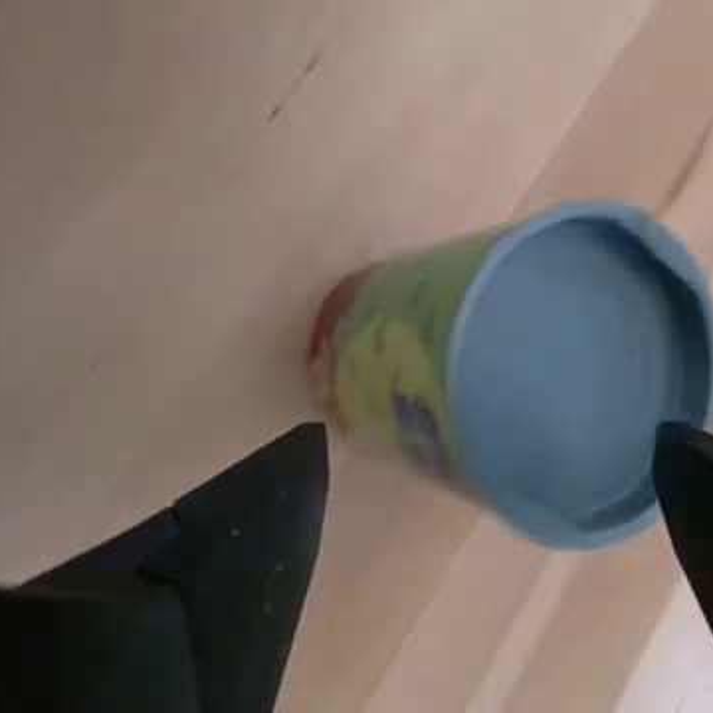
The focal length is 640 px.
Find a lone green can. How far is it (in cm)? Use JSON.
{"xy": [533, 377], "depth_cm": 12.0}
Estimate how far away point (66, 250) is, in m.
0.15
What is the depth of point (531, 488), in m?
0.12
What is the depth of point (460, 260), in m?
0.12
